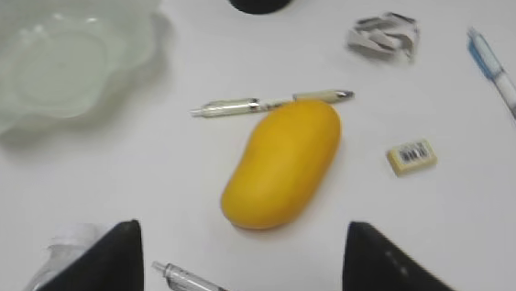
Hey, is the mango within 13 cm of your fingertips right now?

no

